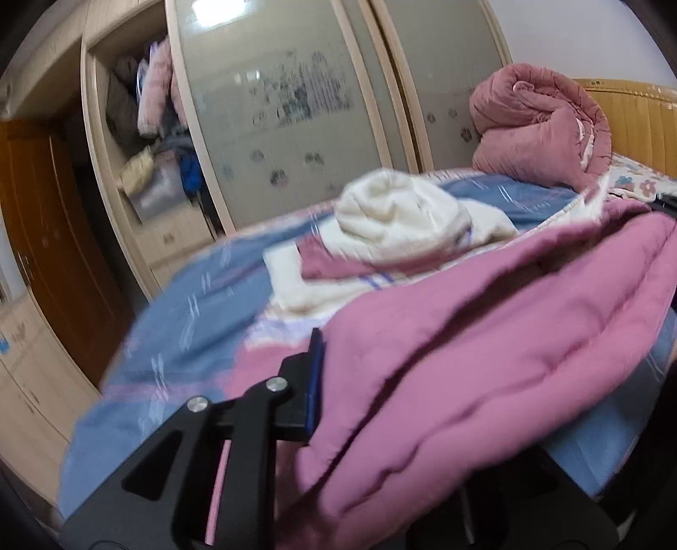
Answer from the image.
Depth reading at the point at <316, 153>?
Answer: ~1057 millimeters
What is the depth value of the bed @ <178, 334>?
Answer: ~418 millimeters
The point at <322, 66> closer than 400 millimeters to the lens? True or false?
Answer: False
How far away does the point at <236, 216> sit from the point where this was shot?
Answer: ~1093 millimeters
